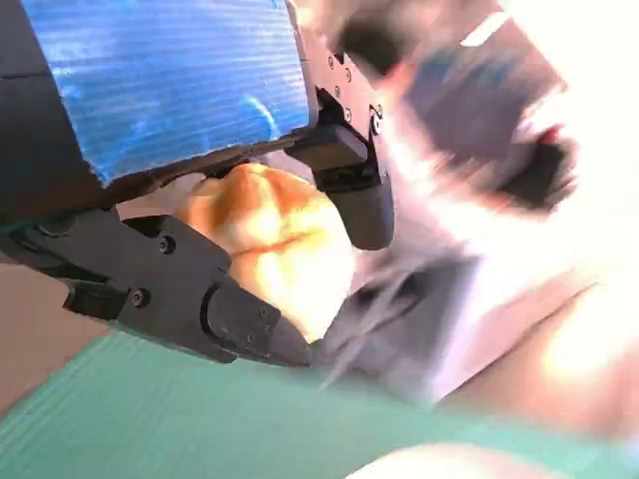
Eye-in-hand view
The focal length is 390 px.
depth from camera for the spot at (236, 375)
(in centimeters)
36.2 centimeters.
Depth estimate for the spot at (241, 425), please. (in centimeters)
30.6 centimeters.
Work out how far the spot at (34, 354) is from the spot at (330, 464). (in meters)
0.258 meters.
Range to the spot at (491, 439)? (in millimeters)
354 millimeters.
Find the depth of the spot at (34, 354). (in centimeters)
32.3 centimeters.
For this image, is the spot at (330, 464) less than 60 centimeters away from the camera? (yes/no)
Yes.
